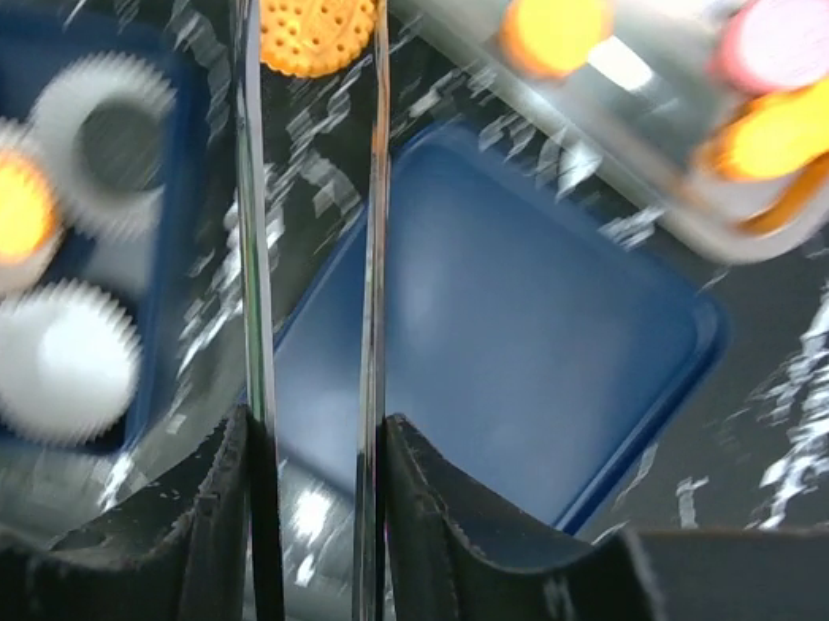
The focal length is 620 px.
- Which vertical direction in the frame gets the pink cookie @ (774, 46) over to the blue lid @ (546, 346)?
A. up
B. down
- B.
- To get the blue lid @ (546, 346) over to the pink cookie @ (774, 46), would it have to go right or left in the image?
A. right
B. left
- A.
